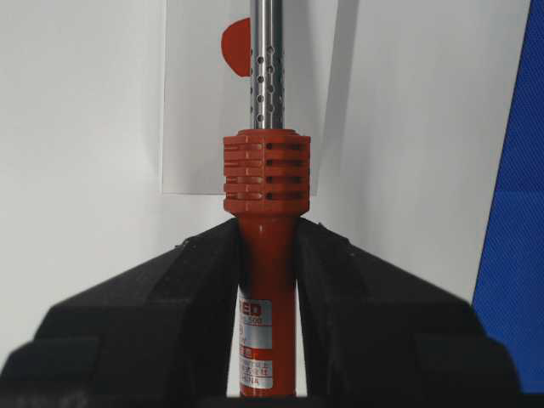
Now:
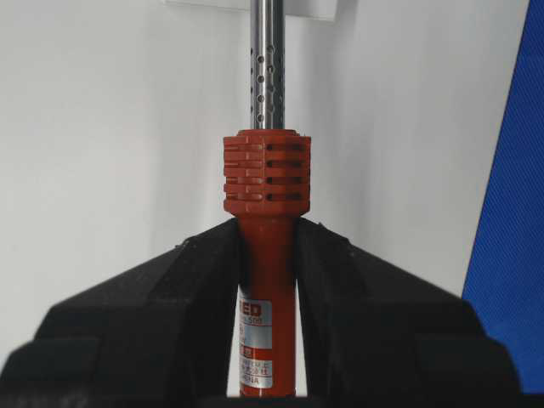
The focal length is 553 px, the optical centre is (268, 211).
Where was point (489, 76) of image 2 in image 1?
[470, 217]
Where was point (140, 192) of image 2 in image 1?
hidden
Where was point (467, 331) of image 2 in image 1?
on the gripper
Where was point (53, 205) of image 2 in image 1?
hidden
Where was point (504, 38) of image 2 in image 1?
[483, 184]
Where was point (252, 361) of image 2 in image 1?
moved
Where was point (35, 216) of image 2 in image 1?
hidden
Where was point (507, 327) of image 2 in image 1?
out of view
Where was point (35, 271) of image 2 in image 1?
out of view
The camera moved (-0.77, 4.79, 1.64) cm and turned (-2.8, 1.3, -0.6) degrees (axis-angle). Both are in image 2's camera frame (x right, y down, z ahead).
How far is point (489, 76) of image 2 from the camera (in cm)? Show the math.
Match in image 1: (470, 217)
Lens distortion: small
Without the rotation = (470, 217) rotated by (2.8, -1.3, 0.6) degrees = (456, 192)
Disparity in y = 192 - 76 = 116 px
Pixels from centre = 192 - 211 = -19 px
Depth = (focal length * move down - pixels from centre * move ahead) / disparity = (553 * 4.79 - (-19) * 1.64) / 116 = (2648.87 - (-31.16)) / 116 = 2680.03 / 116 = 23.1 cm
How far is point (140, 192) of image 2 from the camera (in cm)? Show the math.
Match in image 1: hidden, so can't triangulate
Depth ≈ 20.9 cm
